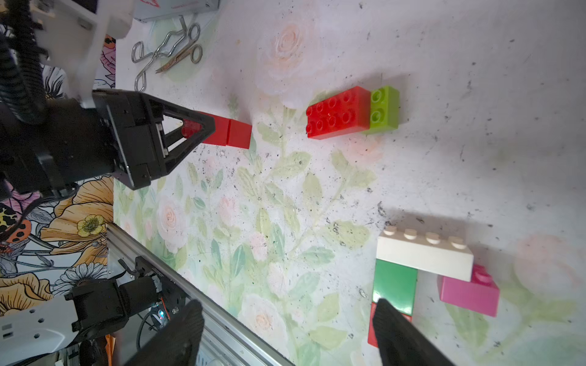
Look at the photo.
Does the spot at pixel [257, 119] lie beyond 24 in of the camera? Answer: no
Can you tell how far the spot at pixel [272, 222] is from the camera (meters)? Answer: 0.281 m
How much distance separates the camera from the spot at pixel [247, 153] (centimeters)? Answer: 29.8 cm
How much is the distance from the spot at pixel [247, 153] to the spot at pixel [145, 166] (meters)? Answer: 0.149 m
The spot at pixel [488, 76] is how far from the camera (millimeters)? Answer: 158 mm
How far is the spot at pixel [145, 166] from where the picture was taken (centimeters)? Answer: 16.4 cm
